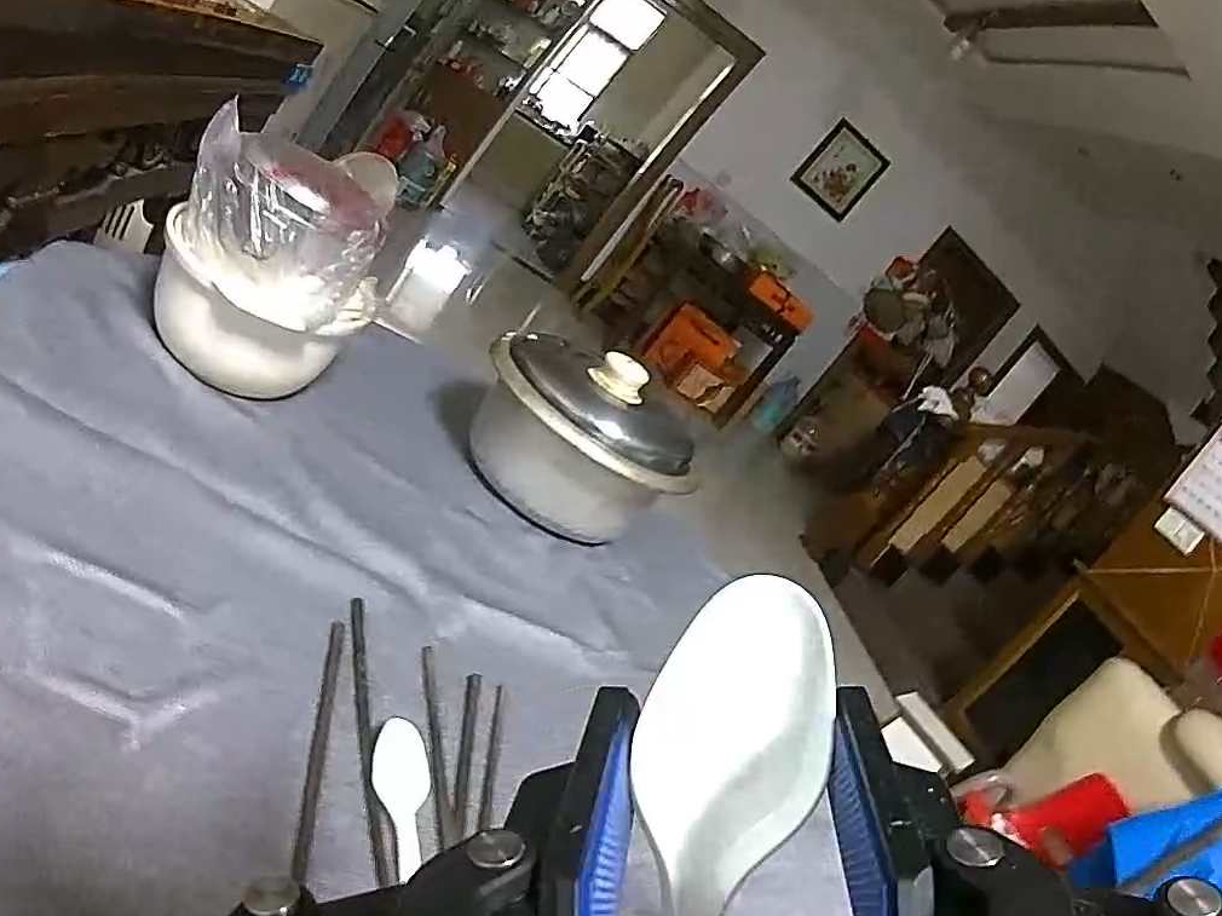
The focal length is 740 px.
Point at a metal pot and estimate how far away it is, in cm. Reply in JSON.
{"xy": [566, 438], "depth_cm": 55.4}
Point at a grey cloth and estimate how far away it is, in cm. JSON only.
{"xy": [136, 646], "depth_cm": 25.0}
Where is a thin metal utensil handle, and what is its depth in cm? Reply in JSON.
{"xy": [332, 668], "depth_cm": 33.6}
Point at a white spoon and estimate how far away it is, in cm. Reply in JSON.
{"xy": [735, 727], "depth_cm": 11.1}
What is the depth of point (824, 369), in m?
5.282
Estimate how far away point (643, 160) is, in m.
4.426
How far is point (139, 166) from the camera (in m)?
0.493
